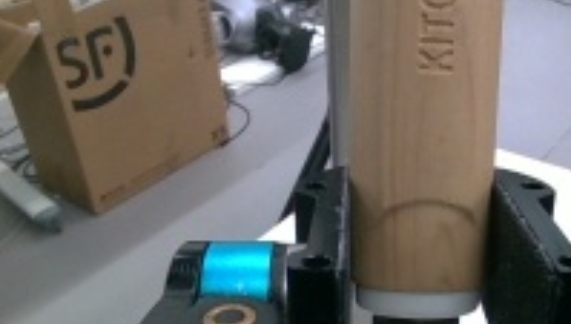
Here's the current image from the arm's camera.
Q1. Depth reading at the point at (236,44)? (in metres) A rough figure will do. Digits only.
A1. 2.7

Q2. Using depth, how far is the point at (236,44) from the point at (216,1)? (in metres) A rough figure will do. Digits only.
A2. 0.2

Q3. Ranking the point at (7,130) and the point at (216,1) by distance from the camera, which comes out farther?
A3. point at (216,1)

